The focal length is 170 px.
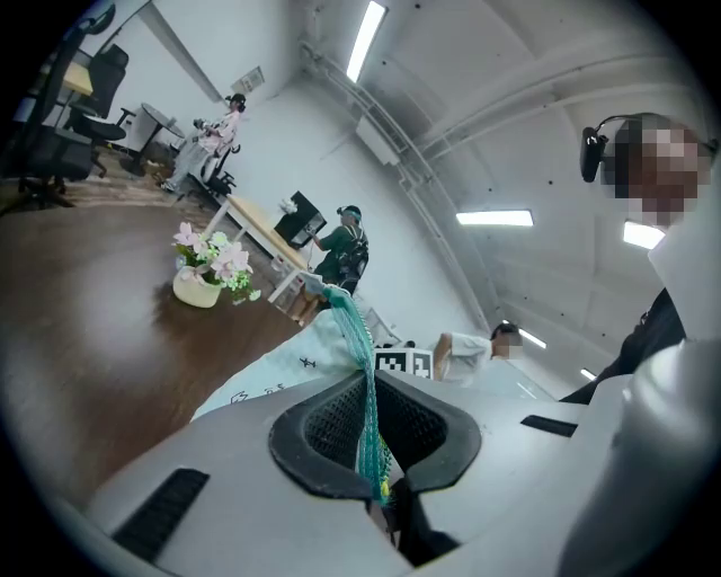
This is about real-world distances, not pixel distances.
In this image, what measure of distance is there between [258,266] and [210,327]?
8.211 feet

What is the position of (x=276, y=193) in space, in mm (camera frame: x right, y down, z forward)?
(-1676, -1762, 2714)

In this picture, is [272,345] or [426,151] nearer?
[272,345]

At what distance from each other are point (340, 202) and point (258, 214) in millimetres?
1887

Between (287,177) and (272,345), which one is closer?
(272,345)

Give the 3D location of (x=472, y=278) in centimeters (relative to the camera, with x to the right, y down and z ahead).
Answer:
(289.1, -24.3, 421.8)

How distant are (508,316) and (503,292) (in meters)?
1.15

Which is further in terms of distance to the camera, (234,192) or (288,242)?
(234,192)

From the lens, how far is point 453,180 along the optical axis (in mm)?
2797

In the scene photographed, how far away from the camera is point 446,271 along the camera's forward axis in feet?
13.68

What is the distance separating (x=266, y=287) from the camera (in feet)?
7.21

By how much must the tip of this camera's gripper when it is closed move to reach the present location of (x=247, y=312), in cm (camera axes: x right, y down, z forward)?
(-40.8, 3.0, 39.0)

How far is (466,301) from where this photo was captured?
4.72 meters

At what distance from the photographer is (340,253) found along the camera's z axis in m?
1.78

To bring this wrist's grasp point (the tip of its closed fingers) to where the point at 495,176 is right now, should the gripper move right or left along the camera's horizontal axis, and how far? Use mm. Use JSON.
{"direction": "right", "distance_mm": 2042}

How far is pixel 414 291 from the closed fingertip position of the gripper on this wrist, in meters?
4.12

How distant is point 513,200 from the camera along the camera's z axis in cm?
209.8

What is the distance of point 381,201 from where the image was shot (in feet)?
10.66

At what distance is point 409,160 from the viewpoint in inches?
104.86

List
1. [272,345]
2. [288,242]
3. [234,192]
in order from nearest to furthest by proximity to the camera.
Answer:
[272,345], [288,242], [234,192]

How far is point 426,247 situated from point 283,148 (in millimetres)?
3647

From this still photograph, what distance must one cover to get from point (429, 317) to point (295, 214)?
4.07 metres

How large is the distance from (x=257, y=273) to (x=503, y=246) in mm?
4724

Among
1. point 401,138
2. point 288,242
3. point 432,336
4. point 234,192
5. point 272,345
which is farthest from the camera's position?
point 432,336

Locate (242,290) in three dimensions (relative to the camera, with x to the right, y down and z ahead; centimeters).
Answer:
(-33.3, 0.6, 39.9)

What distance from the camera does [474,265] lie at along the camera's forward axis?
408.9 cm

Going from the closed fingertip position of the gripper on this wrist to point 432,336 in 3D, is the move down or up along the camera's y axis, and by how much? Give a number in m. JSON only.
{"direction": "down", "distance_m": 1.379}
